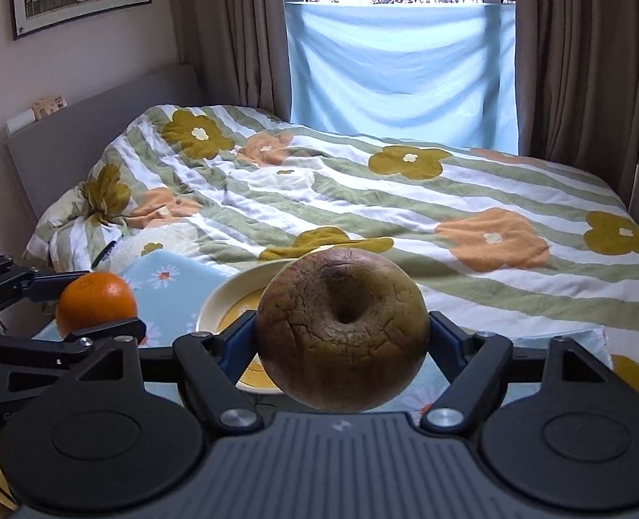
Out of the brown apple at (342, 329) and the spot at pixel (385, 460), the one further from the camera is the brown apple at (342, 329).
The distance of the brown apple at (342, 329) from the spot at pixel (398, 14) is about 1576 mm.
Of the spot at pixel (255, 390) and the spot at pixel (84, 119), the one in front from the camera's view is the spot at pixel (255, 390).
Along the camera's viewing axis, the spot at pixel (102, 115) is 1210 mm out.
